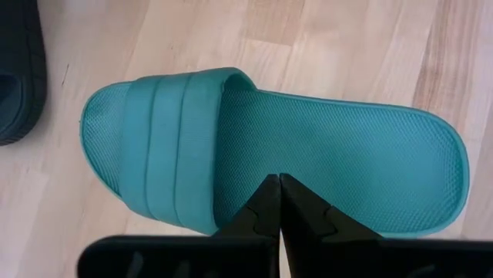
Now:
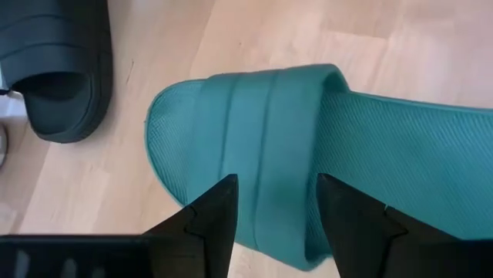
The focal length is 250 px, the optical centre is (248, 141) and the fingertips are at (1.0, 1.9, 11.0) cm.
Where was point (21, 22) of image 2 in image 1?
out of view
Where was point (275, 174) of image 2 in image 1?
[189, 163]
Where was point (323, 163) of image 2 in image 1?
[235, 152]
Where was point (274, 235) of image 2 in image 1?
[190, 212]
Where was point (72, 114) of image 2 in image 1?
[3, 116]
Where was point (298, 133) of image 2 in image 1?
[205, 127]
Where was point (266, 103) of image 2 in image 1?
[181, 102]
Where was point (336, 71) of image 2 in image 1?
[239, 73]
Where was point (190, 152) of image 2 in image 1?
[122, 148]
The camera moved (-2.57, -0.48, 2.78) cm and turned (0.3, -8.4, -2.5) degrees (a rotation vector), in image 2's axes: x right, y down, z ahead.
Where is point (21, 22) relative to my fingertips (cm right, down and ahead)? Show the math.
Same point in image 1: out of view, so can't triangulate
Depth by eye ≈ 20.0 cm
Right of the camera ≈ -18.3 cm
Down from the camera ≈ -9.6 cm
From the fingertips = (right, down, depth) - fingertips = (-18.3, -9.6, 20.0) - (1.0, 1.9, 11.0) = (-19.3, -11.5, 9.0) cm
Between the fingers? no
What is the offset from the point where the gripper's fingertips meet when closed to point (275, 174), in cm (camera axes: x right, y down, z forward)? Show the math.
Same point in image 1: (189, 163)
Lens distortion: small
Corrected for the turn = (189, 163) rotated by (-0.3, 8.4, 2.5) degrees = (226, 162)
Parallax in x = 226 - 275 = -49 px
Pixels from centre = 226 - 248 = -22 px
Depth = (focal length · move right - pixels from centre · move ahead) / parallax = (250 · (-2.57) - (-22) · 2.78) / (-49) = (-642.5 - (-61.16)) / (-49) = -581.34 / (-49) = 11.9 cm
Right of the camera = (x - centre x) · depth / focal length = (275 - 248) · 11.9 / 250 = 1.3 cm
Down from the camera = (y - centre y) · depth / focal length = (174 - 141) · 11.9 / 250 = 1.6 cm
From the fingertips = (right, down, depth) - fingertips = (1.3, 1.6, 11.9) - (1.0, 1.9, 11.0) = (0.3, -0.3, 0.9) cm
Between the fingers? maybe
